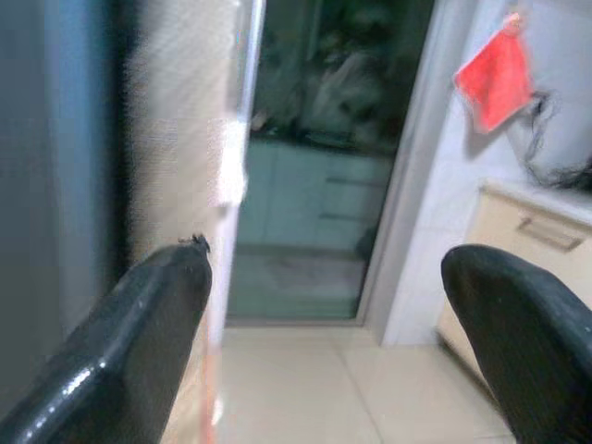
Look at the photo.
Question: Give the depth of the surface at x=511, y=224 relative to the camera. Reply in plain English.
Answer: Looking through the camera, the surface at x=511, y=224 is about 108.1 centimeters away.

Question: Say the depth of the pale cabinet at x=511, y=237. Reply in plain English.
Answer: The pale cabinet at x=511, y=237 sits 108.6 centimeters from the camera.

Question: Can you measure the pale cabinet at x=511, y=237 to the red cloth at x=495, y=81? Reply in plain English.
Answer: The segment joining the pale cabinet at x=511, y=237 and the red cloth at x=495, y=81 has a length of 44.5 centimeters.

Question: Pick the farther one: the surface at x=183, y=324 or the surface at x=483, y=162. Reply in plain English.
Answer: Depth comparison of the surface at x=183, y=324 and the surface at x=483, y=162: the farther is the surface at x=483, y=162.

